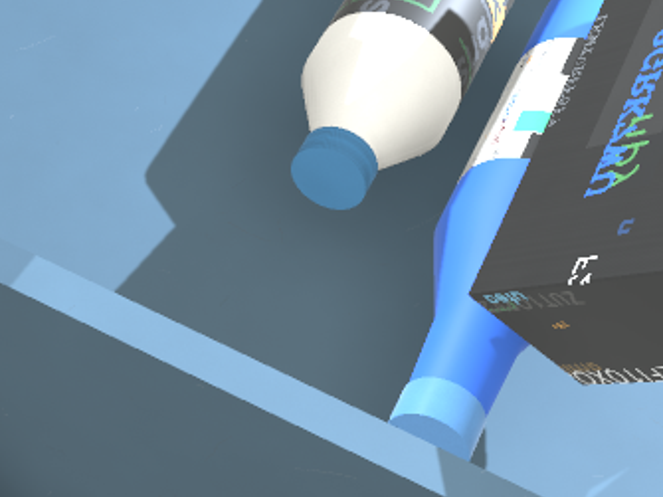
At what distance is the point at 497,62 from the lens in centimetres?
75.9

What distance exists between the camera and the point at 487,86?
2.455 ft

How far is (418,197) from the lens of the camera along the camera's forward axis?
2.293 feet

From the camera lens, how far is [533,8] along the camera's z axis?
0.787m

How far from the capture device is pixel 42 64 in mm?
699

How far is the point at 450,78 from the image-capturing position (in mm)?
673
